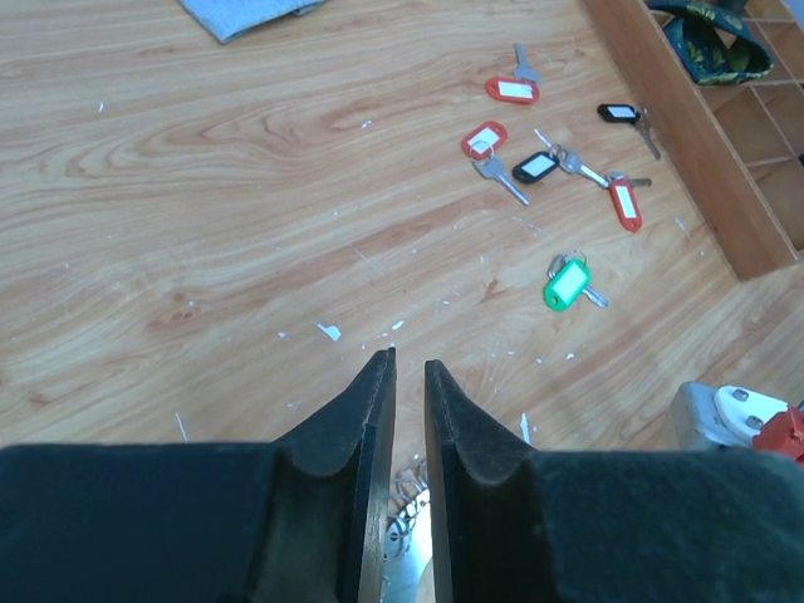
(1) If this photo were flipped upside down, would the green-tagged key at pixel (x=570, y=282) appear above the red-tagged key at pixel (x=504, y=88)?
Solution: yes
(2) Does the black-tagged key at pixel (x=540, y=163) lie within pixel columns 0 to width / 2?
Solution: no
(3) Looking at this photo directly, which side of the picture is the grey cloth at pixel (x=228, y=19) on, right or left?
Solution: left
